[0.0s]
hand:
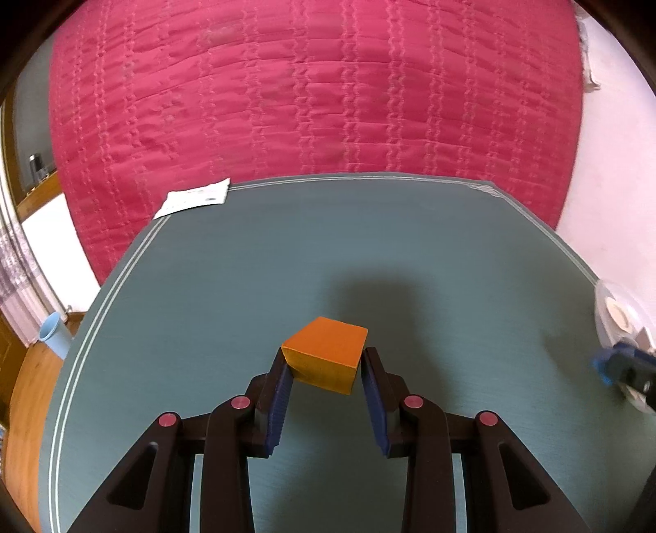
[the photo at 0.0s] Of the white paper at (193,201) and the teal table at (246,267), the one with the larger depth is the white paper.
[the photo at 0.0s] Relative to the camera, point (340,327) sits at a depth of five inches.
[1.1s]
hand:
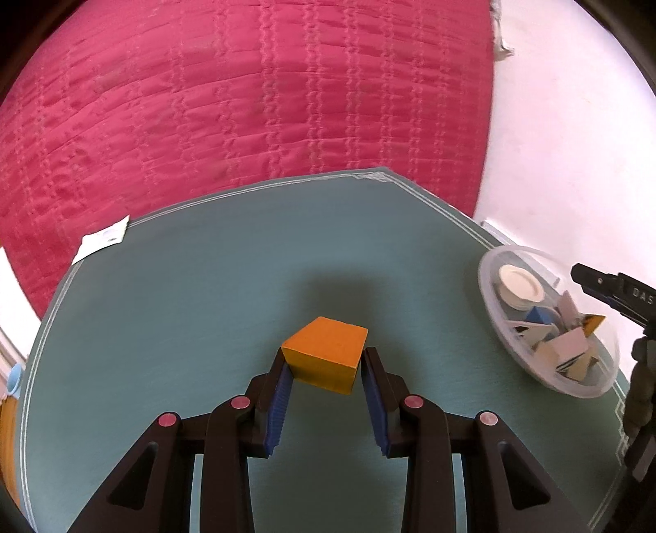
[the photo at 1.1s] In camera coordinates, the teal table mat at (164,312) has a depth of nine inches.
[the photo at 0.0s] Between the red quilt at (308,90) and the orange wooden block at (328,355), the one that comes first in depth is the orange wooden block.
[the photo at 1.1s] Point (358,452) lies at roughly six inches from the camera.
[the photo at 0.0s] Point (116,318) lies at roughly eight inches from the camera.
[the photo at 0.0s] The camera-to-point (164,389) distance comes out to six inches.
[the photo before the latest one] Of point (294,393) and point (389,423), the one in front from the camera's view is point (389,423).
